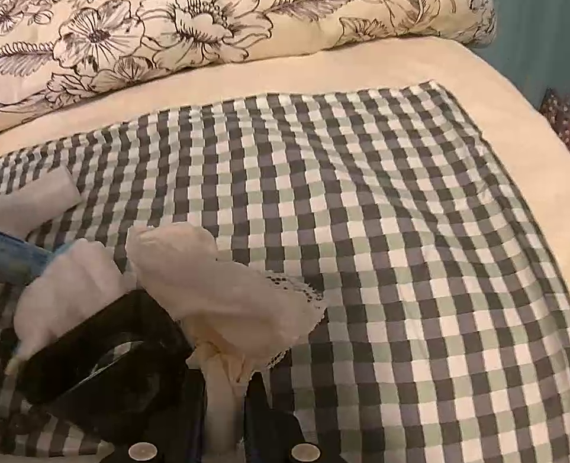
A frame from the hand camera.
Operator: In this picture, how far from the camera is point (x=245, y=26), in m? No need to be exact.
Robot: 0.35 m.
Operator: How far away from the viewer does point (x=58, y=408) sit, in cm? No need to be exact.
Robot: 11 cm.
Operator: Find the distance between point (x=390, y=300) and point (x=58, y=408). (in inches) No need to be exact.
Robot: 6 in.
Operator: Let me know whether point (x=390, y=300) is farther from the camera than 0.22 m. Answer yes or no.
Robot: No.
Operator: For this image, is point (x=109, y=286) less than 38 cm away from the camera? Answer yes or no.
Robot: Yes.
